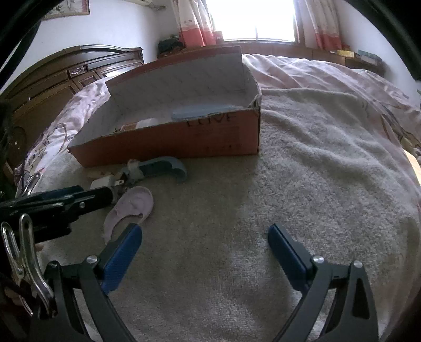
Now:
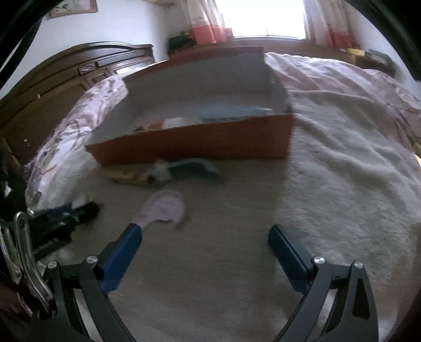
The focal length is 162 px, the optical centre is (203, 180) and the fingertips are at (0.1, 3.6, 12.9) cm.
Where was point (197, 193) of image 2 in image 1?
[166, 190]
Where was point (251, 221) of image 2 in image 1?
[216, 218]
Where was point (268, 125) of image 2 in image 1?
[235, 121]
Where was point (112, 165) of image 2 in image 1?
[93, 167]
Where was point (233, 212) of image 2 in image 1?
[199, 209]
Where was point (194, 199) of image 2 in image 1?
[163, 196]
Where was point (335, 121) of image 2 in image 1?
[314, 117]
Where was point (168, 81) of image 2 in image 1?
[149, 84]
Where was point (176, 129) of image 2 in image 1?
[147, 128]
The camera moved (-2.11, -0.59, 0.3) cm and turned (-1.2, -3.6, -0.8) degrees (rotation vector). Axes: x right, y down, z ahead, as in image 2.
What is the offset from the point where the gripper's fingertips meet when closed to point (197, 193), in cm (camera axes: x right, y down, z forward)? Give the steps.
Same point in image 1: (166, 190)
Lens distortion: small
Corrected for the turn = (166, 190) rotated by (1.2, 3.6, 0.8) degrees = (176, 186)
Disparity in x = 176 − 197 = -21 px
Pixels from centre = 176 − 203 = -27 px
Depth = (focal length × move right − pixels from centre × move ahead) / disparity = (162 × (-2.11) − (-27) × 0.3) / (-21) = (-341.82 − (-8.1)) / (-21) = -333.72 / (-21) = 15.9 cm
Right of the camera = (x − centre x) × depth / focal length = (197 − 203) × 15.9 / 162 = -0.6 cm
Down from the camera = (y − centre y) × depth / focal length = (193 − 180) × 15.9 / 162 = 1.3 cm
From the fingertips = (right, down, depth) − fingertips = (-0.6, 1.3, 15.9) − (0.1, 3.6, 12.9) = (-0.7, -2.3, 3.0) cm
Between the fingers? no
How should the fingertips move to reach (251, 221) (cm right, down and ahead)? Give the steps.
Same point in image 1: (216, 218)
Lens distortion: too large to triangulate
Depth ≈ 12.3 cm
Right of the camera ≈ 3.8 cm
Down from the camera ≈ 3.4 cm
From the fingertips = (right, down, depth) − fingertips = (3.8, 3.4, 12.3) − (0.1, 3.6, 12.9) = (3.7, -0.2, -0.6) cm
Between the fingers? maybe
